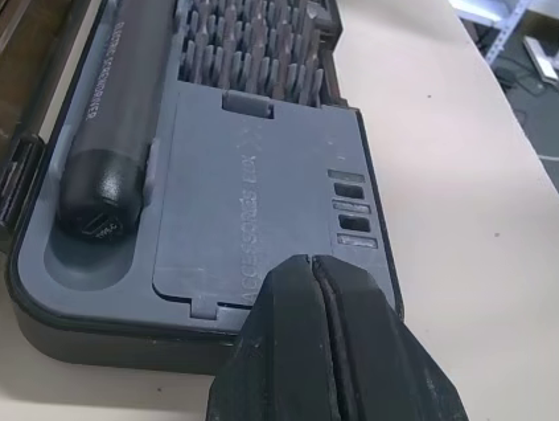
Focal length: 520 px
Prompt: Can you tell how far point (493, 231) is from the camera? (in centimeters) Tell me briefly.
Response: Relative to the camera, point (493, 231) sits at a depth of 15.8cm.

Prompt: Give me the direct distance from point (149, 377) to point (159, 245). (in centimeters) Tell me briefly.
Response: Measured point to point, point (149, 377) and point (159, 245) are 2.7cm apart.

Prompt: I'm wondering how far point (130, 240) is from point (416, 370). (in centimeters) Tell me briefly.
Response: The distance from point (416, 370) to point (130, 240) is 6.5cm.

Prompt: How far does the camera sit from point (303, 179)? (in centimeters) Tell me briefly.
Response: Point (303, 179) is at a depth of 13.2cm.

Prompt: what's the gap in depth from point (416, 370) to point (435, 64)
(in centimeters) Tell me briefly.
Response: Behind point (416, 370), at a greater camera distance, sits point (435, 64), by 15.6cm.

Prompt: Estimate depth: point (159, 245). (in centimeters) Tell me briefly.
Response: Point (159, 245) is at a depth of 10.6cm.

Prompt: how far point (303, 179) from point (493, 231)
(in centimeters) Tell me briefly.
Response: Going straight from point (303, 179) to point (493, 231) covers 6.6cm.

